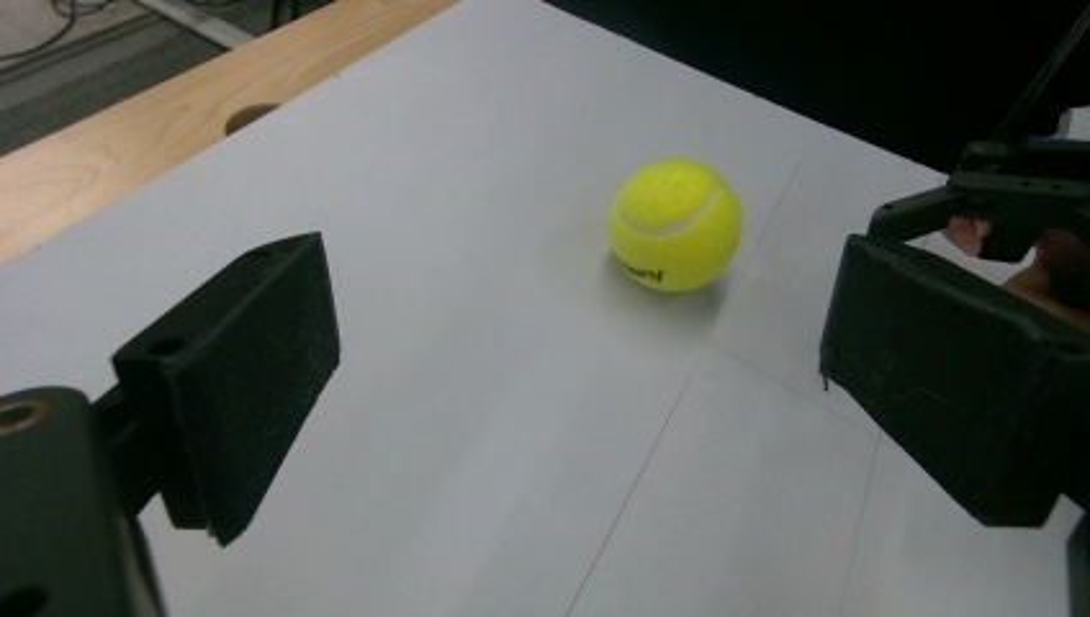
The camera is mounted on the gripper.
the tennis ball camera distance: 257mm
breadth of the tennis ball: 63mm
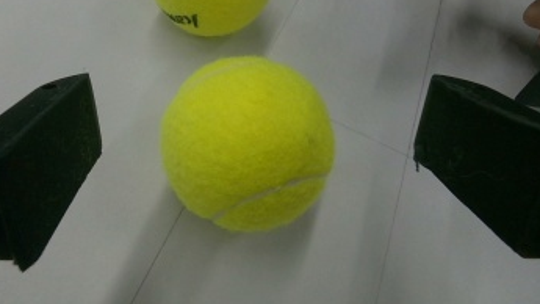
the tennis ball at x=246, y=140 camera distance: 103mm
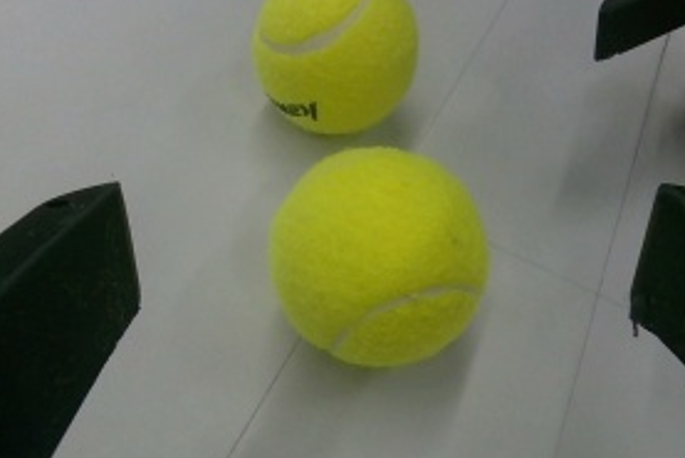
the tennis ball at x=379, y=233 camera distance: 136mm
